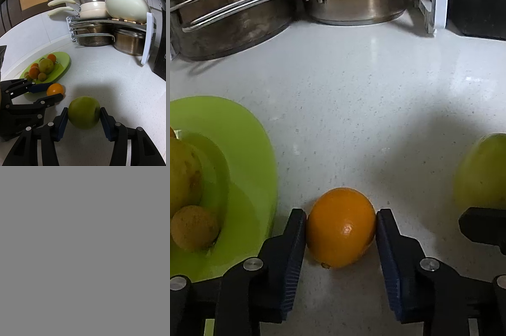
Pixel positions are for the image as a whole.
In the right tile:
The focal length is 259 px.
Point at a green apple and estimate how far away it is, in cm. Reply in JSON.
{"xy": [498, 172], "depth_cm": 9.9}
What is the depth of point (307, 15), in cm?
35.5
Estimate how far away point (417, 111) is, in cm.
19.1
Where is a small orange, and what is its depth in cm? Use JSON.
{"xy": [342, 227], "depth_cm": 10.7}
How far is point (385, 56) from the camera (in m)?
0.250
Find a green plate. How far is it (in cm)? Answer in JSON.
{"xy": [243, 134], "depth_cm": 16.7}
